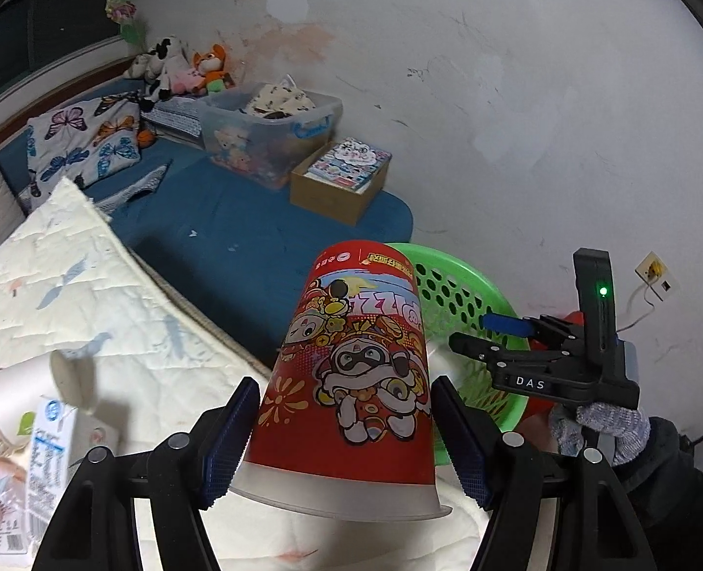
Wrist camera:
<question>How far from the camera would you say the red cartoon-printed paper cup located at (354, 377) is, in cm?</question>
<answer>9.4 centimetres</answer>
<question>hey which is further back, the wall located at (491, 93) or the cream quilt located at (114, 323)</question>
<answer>the wall</answer>
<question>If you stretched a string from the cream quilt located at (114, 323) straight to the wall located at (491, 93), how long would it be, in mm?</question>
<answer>885 millimetres</answer>
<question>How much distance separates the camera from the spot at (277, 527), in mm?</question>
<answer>148 millimetres</answer>
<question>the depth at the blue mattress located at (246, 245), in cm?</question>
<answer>72.0 centimetres</answer>
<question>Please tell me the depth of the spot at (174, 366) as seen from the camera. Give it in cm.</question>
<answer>20.6 centimetres</answer>
